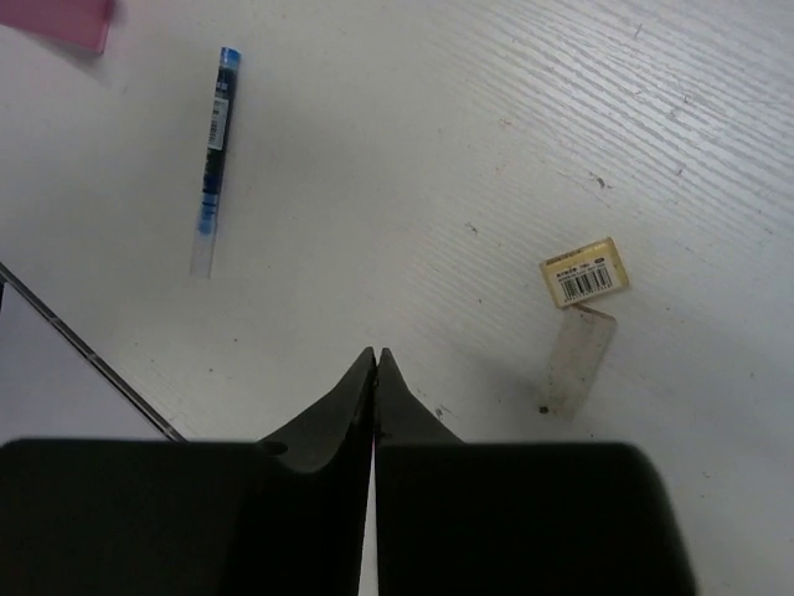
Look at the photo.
> For alignment with the pink tray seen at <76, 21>, would you move the gripper left or right?
left
> Which direction and how far sideways to align the fingertips with the barcode seen at <591, 282>? Round it. Don't use digits.
right by nine centimetres
> How far forward, along the gripper's axis, is the barcode seen at <591, 282> from the tips of the jaws? Round it. Don't use digits.
six centimetres
> depth from camera for the pink tray
Round it. Don't use digits.
thirty-one centimetres
